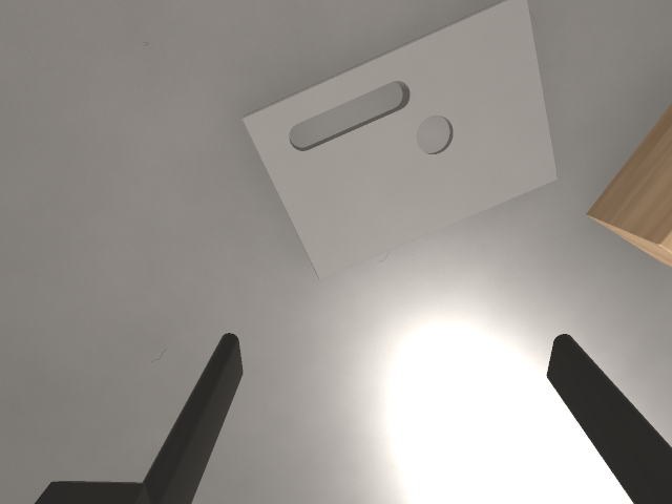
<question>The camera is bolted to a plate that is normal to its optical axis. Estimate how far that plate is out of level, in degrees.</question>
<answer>Roughly 23°.</answer>
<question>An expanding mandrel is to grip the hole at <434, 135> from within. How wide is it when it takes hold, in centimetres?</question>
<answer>Roughly 1.3 cm.</answer>
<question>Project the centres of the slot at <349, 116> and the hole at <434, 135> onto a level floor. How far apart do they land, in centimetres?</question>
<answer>Roughly 3.1 cm.</answer>
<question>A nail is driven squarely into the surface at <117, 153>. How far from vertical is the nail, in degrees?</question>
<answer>Roughly 0°.</answer>
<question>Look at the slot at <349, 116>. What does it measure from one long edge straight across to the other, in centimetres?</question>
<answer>Roughly 0.9 cm.</answer>
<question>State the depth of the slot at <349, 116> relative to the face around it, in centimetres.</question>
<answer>Roughly 0.9 cm.</answer>
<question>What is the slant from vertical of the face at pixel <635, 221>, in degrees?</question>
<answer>Roughly 0°.</answer>
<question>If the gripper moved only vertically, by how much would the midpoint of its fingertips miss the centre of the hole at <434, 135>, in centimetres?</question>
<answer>Roughly 5.8 cm.</answer>
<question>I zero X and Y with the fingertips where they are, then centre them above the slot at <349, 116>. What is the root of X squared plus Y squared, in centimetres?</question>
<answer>Roughly 5.8 cm.</answer>
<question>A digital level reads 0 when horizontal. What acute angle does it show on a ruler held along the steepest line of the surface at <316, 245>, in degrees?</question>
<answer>Roughly 0°.</answer>
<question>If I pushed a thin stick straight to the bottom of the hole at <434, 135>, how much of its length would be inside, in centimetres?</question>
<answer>Roughly 0.3 cm.</answer>
